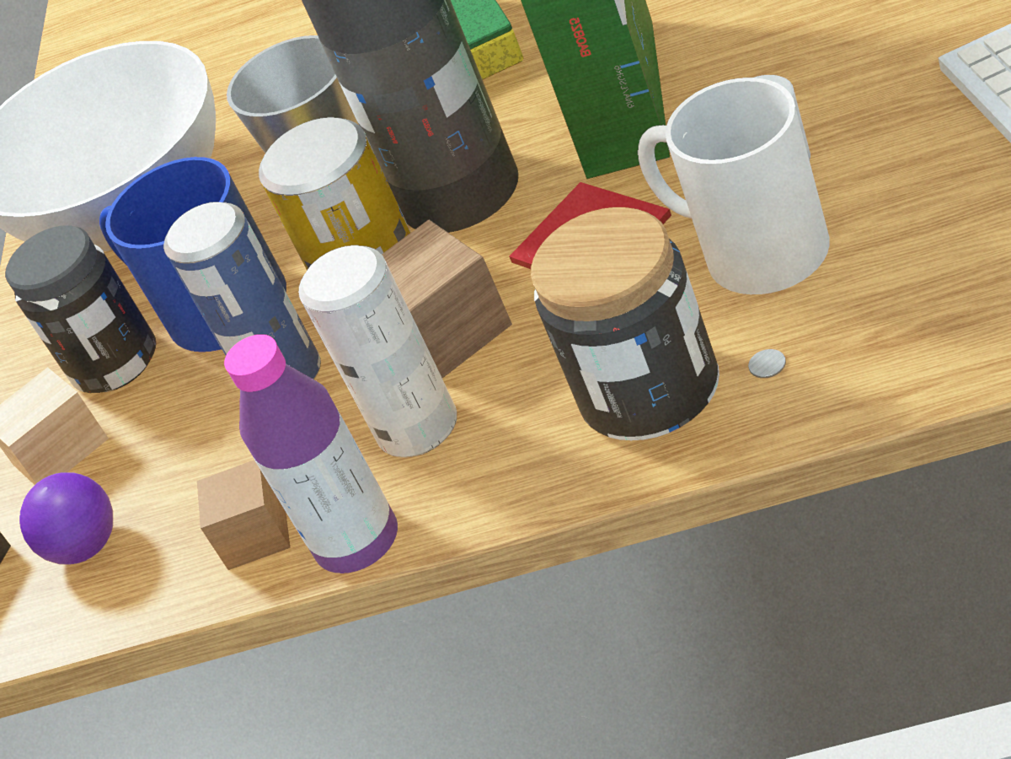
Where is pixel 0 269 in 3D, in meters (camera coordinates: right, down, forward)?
(-0.383, -0.083, 1.432)

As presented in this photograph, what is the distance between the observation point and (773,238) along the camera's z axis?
112.1 centimetres

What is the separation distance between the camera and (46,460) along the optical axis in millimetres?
1227

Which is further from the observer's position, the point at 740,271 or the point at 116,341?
the point at 116,341

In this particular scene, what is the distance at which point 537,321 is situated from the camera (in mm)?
1199

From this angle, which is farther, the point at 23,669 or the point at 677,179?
the point at 677,179

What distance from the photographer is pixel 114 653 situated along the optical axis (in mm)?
1113

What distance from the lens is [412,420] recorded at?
44.19 inches

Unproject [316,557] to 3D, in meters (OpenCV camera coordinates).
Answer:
(-0.110, 0.104, 1.101)

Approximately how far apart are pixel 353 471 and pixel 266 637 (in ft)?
0.413

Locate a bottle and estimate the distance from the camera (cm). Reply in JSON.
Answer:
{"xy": [310, 459], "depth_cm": 103.4}

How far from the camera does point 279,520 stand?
1.124m

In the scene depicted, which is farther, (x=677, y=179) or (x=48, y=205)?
(x=48, y=205)

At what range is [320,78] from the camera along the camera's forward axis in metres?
1.360

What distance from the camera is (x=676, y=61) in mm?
1346

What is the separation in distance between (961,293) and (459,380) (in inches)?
12.22

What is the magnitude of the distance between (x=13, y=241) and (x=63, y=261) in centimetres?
24.8

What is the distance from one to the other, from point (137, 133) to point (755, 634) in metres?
0.767

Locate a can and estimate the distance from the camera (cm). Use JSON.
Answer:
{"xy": [330, 190], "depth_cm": 119.1}
